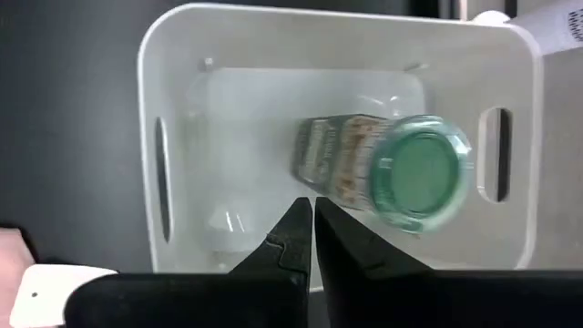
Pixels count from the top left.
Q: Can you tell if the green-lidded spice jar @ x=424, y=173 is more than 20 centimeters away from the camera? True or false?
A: false
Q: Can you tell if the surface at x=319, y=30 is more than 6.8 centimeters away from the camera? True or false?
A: true
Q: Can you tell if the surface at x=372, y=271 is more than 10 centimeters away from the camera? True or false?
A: false
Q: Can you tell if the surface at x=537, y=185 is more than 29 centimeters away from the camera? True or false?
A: false
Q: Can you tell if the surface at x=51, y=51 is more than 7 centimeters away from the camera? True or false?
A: true
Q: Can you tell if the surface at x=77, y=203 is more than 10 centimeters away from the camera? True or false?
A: true
